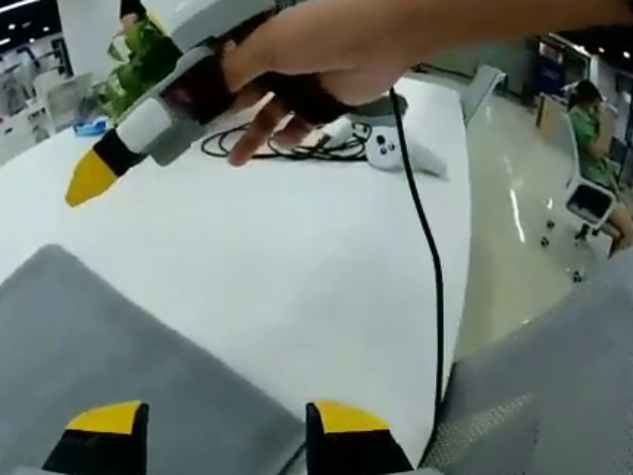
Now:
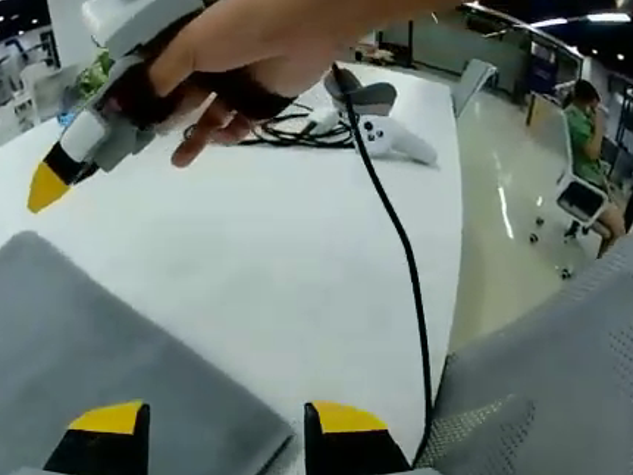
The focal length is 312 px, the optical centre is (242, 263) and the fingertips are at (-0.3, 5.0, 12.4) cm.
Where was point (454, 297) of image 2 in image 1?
[462, 305]
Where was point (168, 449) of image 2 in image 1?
[186, 453]
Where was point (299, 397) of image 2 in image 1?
[307, 399]
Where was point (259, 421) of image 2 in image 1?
[278, 426]
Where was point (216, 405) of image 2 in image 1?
[239, 412]
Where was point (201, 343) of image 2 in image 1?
[229, 354]
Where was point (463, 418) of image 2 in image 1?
[470, 422]
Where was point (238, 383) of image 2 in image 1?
[260, 390]
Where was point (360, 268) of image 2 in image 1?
[376, 278]
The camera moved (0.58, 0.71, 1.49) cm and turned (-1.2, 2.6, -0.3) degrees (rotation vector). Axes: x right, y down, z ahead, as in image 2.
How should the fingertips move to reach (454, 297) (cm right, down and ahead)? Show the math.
Match in image 1: (462, 305)
Lens distortion: too large to triangulate
Depth by eye ≈ 22.6 cm
Right of the camera ≈ 18.6 cm
Down from the camera ≈ 3.0 cm
From the fingertips = (right, down, depth) - fingertips = (18.6, 3.0, 22.6) - (-0.3, 5.0, 12.4) = (18.9, -2.0, 10.2) cm
If I closed now, would that point be between the fingertips? no
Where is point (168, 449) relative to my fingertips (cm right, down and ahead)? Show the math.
Match in image 1: (186, 453)
Lens distortion: too large to triangulate
Depth by eye ≈ 16.0 cm
Right of the camera ≈ -4.4 cm
Down from the camera ≈ 11.1 cm
From the fingertips = (right, down, depth) - fingertips = (-4.4, 11.1, 16.0) - (-0.3, 5.0, 12.4) = (-4.1, 6.1, 3.6) cm
If I closed now, would that point be between the fingertips? no
